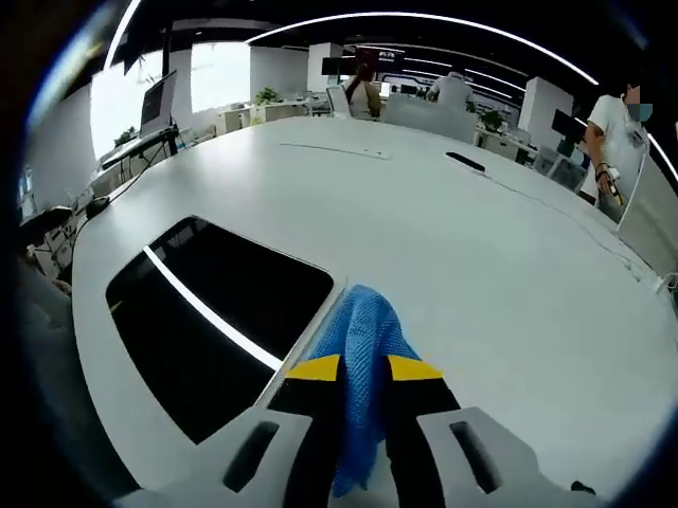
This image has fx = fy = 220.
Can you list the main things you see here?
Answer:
Blue cloth, black-screened device, white table, cables, monitors, plants, people
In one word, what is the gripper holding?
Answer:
Cloth
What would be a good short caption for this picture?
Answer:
Gripper with blue cloth beside a tablet-like device
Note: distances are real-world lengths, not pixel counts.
What distance separates point (391, 103) from point (299, 153)? Reply in plain English.
Answer:
Roughly 0.744 meters.
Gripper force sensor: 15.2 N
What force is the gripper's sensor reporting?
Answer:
The gripper's force sensor reads 15.2 N.
